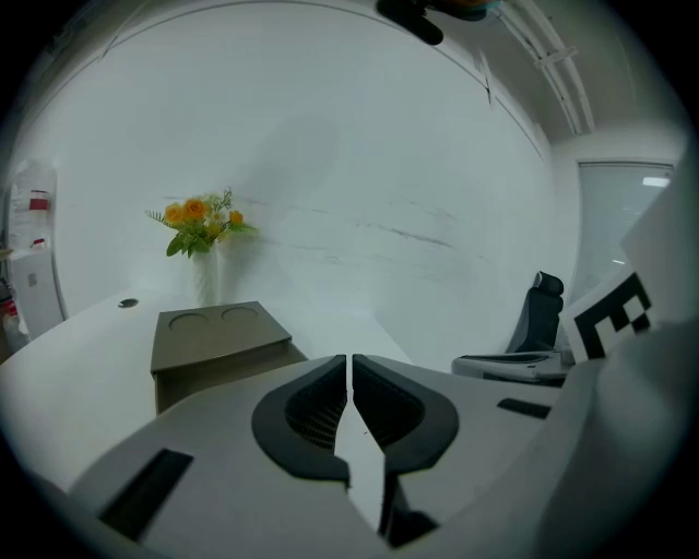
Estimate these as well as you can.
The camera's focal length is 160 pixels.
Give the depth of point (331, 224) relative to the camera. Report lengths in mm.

453 millimetres

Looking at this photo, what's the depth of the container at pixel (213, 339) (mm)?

223 millimetres

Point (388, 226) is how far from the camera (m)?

0.496 metres

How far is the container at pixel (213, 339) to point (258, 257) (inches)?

10.2 inches

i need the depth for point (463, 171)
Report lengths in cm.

51.9 centimetres

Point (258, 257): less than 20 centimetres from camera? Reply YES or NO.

NO

